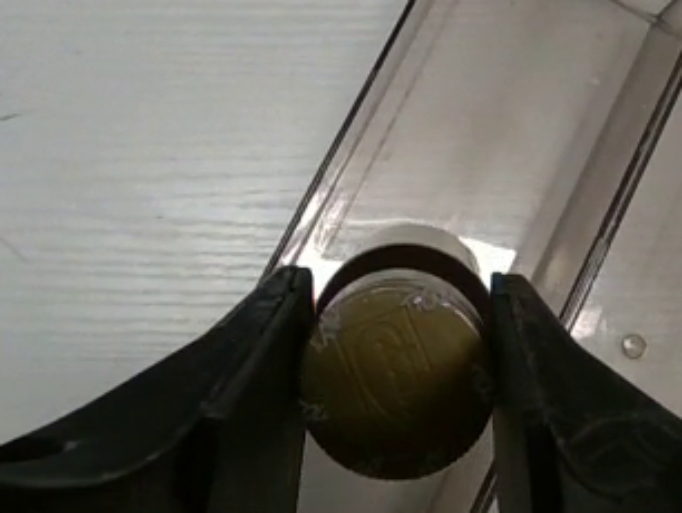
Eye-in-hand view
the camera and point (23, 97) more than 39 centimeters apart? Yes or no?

No

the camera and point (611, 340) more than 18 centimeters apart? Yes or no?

Yes

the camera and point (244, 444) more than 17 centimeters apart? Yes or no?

No

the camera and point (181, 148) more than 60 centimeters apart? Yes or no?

No

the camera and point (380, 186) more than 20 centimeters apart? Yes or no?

Yes

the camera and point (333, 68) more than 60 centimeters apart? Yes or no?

No

